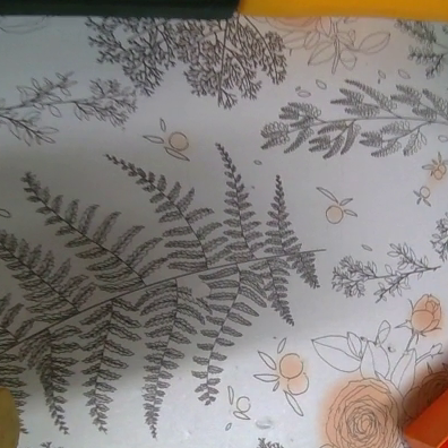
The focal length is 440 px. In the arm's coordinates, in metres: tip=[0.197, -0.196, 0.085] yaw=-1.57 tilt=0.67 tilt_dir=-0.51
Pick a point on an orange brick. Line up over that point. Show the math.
Orange brick: at (430, 434)
Going straight down, the gripper lands at: (163, 361)
Error right in the picture ~ 0.107 m
Error up in the picture ~ -0.035 m
Picture right, in the arm's axes = (cos(yaw), sin(yaw)) = (cos(-1.57), sin(-1.57)) = (0.001, -1.000)
Picture up, in the arm's axes = (-sin(yaw), cos(yaw)) = (1.000, 0.001)
Move = error right * picture right + error up * picture up = 0.107 * (0.001, -1.000) + (-0.035) * (1.000, 0.001) = (-0.035, -0.107) m
Goal = tip + move = (0.197, -0.196) + (-0.035, -0.107) = (0.162, -0.303) m
Length of the move = sqrt((-0.035)**2 + (-0.107)**2) = 0.113 m
Lined up already (within 0.02 m)? 0.113 >= 0.02, so no
